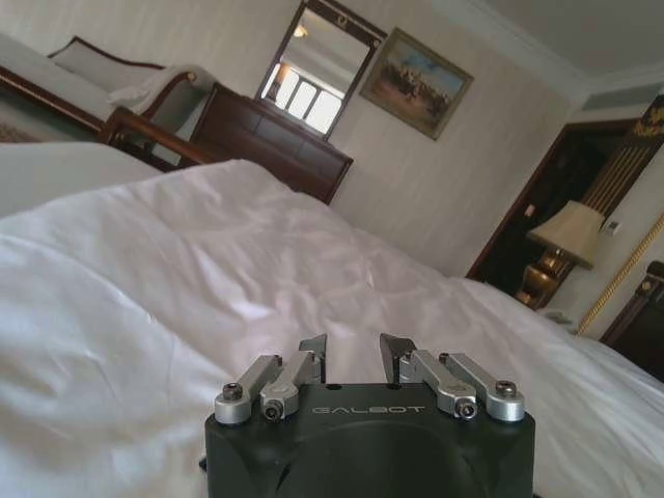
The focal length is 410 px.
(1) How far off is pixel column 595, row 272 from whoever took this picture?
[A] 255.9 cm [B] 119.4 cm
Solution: A
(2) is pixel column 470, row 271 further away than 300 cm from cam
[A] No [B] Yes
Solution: B
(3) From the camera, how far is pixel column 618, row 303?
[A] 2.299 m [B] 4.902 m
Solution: A
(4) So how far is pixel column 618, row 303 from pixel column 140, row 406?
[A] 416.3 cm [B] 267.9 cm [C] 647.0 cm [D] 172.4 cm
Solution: B
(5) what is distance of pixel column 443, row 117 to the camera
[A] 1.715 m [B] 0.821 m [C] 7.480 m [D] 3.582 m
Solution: D
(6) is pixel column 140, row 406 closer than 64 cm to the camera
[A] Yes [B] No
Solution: A
